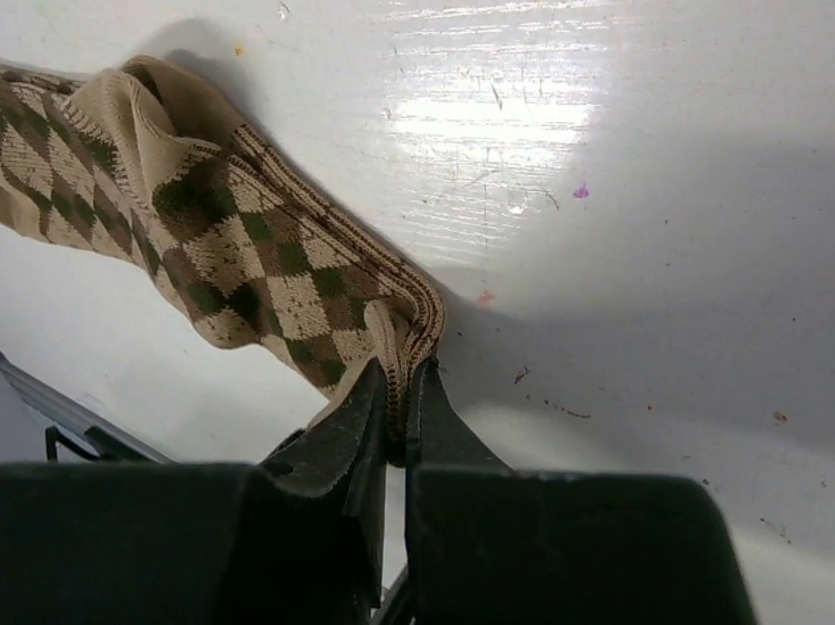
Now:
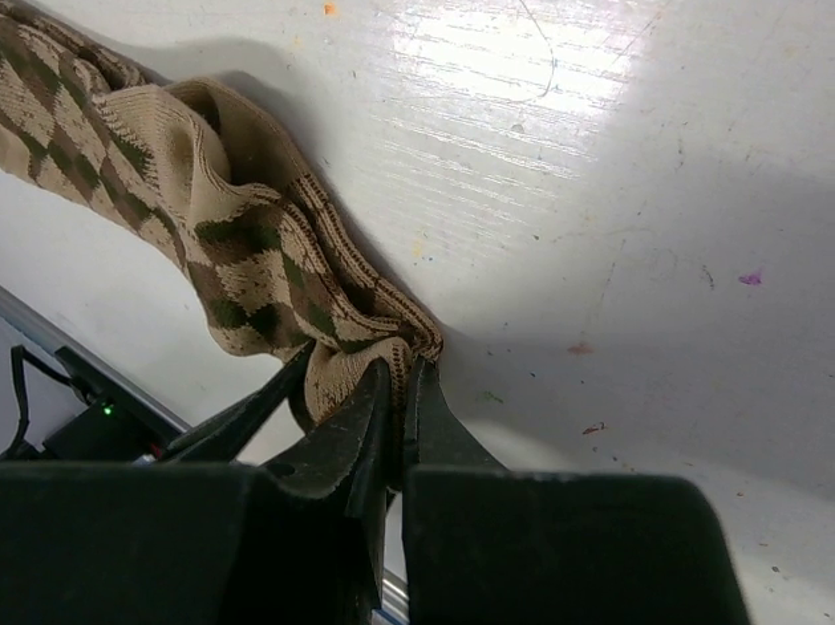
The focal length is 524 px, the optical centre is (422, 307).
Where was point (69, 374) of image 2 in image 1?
[99, 453]
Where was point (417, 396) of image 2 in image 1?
on the gripper
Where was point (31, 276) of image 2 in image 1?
[57, 359]
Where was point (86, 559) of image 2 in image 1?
on the gripper
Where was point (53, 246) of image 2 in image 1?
[72, 321]
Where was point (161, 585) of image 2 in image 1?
on the gripper
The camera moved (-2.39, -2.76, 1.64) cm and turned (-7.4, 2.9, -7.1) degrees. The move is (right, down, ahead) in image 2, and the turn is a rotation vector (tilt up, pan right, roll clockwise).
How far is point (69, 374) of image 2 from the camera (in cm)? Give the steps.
In image 1: (99, 453)
Lens distortion: small
Corrected for the turn = (99, 453) rotated by (7.4, -2.9, 7.1) degrees = (57, 343)
Parallax in y = 343 - 374 = -31 px
Pixels from centre = 343 - 307 = 36 px
Depth = (focal length * move down - pixels from centre * move ahead) / parallax = (524 * (-2.76) - 36 * 1.64) / (-31) = (-1446.24 - 59.04) / (-31) = -1505.28 / (-31) = 48.6 cm
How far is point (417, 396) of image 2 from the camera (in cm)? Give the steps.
In image 1: it moves with the camera, so can't triangulate
Estimated depth ~ 11.2 cm
